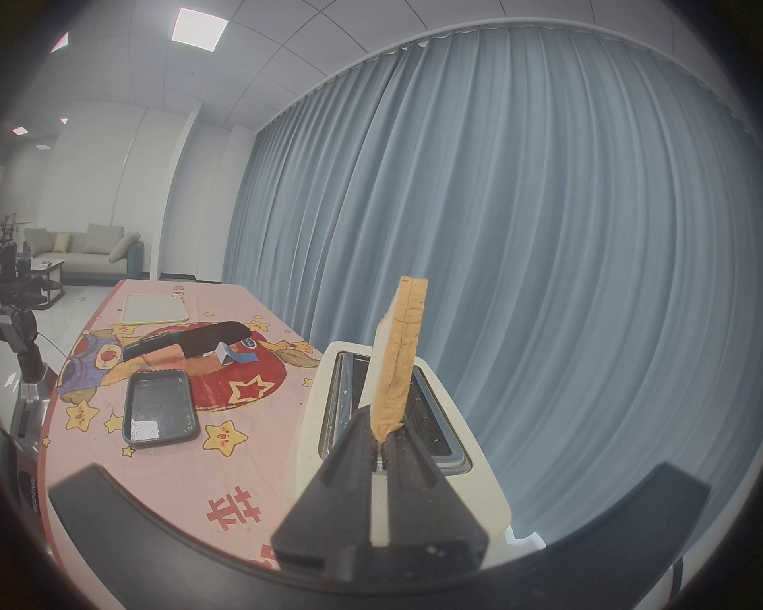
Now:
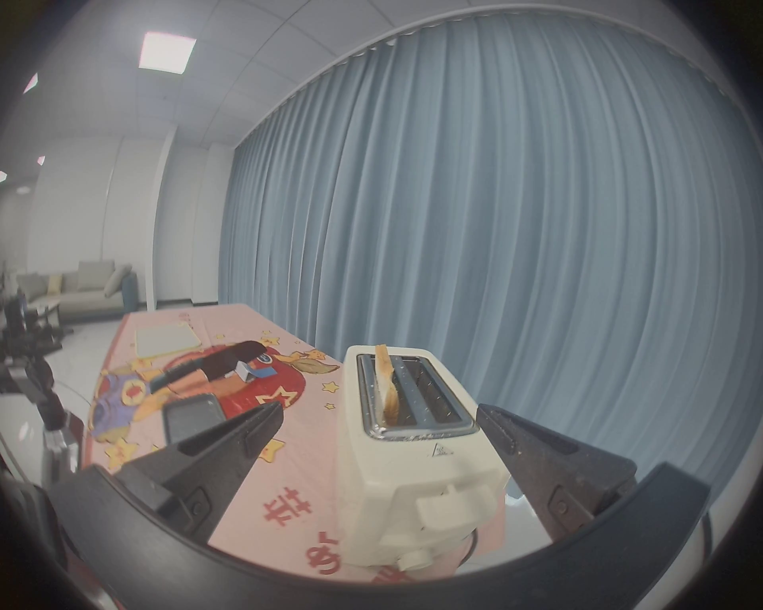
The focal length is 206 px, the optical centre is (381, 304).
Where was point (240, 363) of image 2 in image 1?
[221, 344]
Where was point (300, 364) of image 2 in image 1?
[285, 354]
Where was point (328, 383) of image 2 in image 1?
[309, 379]
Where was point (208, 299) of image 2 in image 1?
[211, 278]
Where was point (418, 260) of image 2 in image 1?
[425, 263]
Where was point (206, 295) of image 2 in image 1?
[210, 274]
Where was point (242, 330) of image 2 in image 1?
[233, 311]
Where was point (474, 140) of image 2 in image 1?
[497, 147]
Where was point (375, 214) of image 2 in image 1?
[387, 212]
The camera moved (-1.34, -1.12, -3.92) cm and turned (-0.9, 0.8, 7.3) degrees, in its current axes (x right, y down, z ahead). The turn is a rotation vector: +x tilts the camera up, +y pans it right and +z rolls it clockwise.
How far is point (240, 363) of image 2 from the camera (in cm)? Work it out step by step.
In image 1: (221, 344)
Lens distortion: too large to triangulate
Depth by eye ~ 39.9 cm
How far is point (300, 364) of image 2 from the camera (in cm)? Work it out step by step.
In image 1: (285, 354)
Lens distortion: too large to triangulate
Depth by eye ~ 50.2 cm
